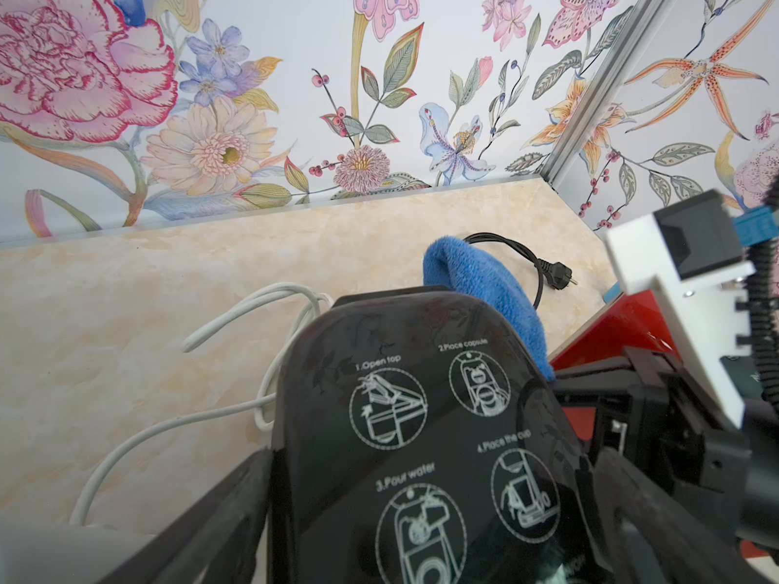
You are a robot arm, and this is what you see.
<question>Please report the distance between the fingertips and the blue terry cloth @ (461,268).
Options: 0.10 m | 0.22 m</question>
<answer>0.10 m</answer>
